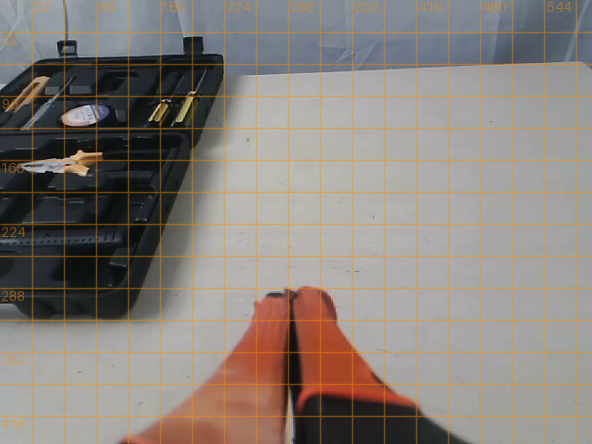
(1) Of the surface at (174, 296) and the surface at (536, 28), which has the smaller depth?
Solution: The surface at (174, 296) is in front.
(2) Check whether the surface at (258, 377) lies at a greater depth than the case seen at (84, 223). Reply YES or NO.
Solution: NO
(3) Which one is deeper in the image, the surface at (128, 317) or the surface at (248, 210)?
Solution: It's the surface at (248, 210).
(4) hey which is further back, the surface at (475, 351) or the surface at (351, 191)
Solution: The surface at (351, 191) is the farther one.
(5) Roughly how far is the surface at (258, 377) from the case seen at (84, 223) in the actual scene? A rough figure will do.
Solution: That's roughly 13 inches.
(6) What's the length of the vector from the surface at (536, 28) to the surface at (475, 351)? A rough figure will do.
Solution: I get 22 inches.
